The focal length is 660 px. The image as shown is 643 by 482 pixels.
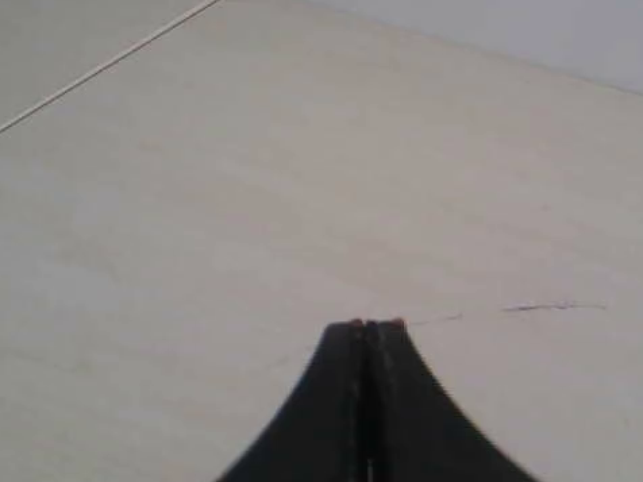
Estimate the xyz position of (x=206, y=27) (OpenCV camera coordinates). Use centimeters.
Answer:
(-11.0, -20.3, 62.6)

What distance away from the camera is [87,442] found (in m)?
0.291

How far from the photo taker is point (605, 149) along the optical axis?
21.30 inches

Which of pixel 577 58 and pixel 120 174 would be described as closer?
pixel 120 174

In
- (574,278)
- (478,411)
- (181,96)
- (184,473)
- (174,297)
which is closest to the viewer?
(184,473)

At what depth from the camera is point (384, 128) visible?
0.521 meters

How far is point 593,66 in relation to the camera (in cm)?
63.3

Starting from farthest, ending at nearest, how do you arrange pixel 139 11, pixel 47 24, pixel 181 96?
1. pixel 139 11
2. pixel 47 24
3. pixel 181 96

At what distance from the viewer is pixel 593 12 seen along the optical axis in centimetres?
60.3

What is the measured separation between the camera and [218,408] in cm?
31.0

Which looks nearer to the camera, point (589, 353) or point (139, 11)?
point (589, 353)

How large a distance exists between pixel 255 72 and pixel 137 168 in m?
0.173

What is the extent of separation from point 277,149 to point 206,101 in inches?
3.18

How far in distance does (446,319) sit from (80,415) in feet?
0.619

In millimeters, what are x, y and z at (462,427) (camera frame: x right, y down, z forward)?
(17, 23, 82)

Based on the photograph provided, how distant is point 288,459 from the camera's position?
7.7cm

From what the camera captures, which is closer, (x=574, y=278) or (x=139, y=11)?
(x=574, y=278)

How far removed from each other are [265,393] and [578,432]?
0.495ft

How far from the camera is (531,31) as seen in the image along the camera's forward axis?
2.078ft

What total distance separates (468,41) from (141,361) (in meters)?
0.485

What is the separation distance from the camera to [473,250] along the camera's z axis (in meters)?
0.419

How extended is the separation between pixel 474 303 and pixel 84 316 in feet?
0.686

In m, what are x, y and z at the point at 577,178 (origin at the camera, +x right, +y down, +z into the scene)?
(0.196, -0.047, 0.500)
